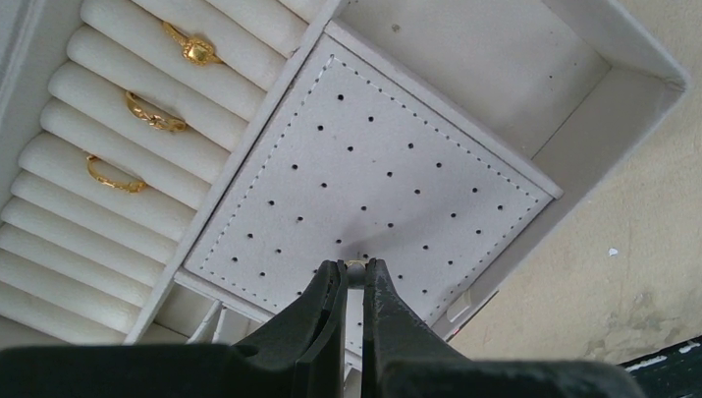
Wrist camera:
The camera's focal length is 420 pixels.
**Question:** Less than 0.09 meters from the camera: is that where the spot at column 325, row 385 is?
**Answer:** yes

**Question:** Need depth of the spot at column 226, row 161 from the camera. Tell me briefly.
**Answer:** I'd estimate 0.152 meters.

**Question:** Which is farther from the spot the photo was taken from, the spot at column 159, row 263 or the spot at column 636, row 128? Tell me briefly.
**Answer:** The spot at column 159, row 263 is more distant.

